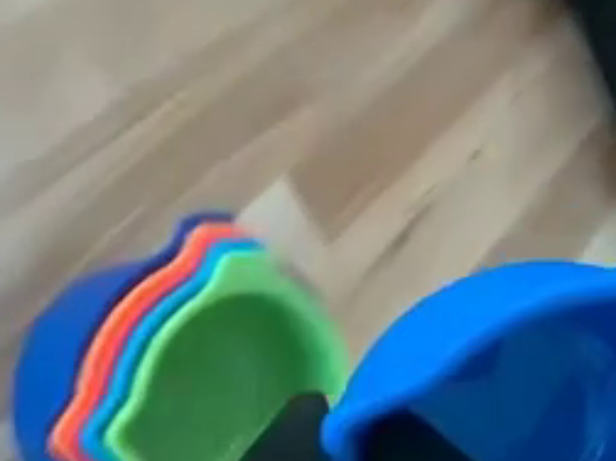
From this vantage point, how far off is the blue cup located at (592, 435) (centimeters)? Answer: Approx. 12.6 cm
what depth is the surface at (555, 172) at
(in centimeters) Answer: Approx. 39.8 cm
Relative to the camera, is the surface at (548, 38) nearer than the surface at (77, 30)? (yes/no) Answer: No
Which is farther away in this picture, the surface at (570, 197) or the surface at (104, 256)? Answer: The surface at (570, 197)
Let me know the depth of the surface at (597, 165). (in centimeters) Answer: Approx. 42.3 cm
